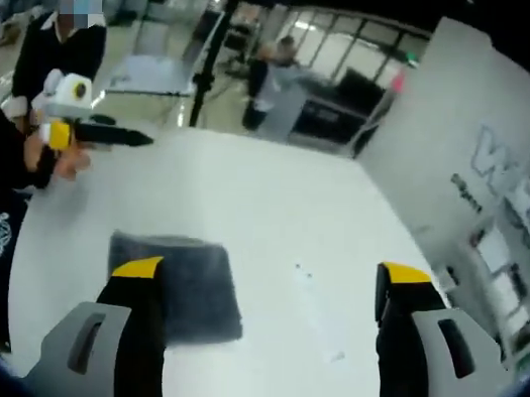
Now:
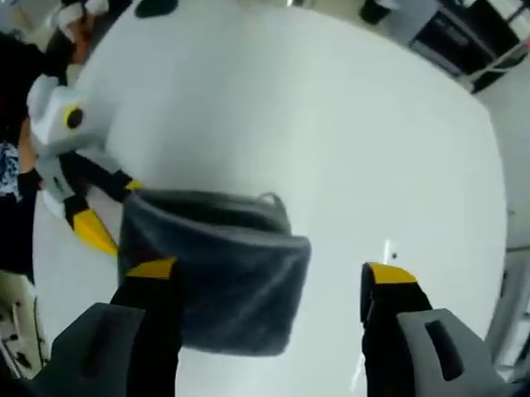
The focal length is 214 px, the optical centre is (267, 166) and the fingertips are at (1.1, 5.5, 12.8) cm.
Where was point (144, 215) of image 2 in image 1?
[126, 237]
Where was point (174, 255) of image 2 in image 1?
[158, 256]
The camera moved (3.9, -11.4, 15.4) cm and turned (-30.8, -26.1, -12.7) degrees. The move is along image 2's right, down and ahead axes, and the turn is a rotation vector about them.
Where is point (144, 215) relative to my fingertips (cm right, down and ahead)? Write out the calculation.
Same point in image 1: (126, 237)
Lens distortion: too large to triangulate
Estimated depth: about 15.9 cm
Right of the camera: about -10.5 cm
Down from the camera: about 4.2 cm
Offset = (right, down, depth) - fingertips = (-10.5, 4.2, 15.9) - (1.1, 5.5, 12.8) = (-11.6, -1.3, 3.1) cm
Is that point where the fingertips would close? no
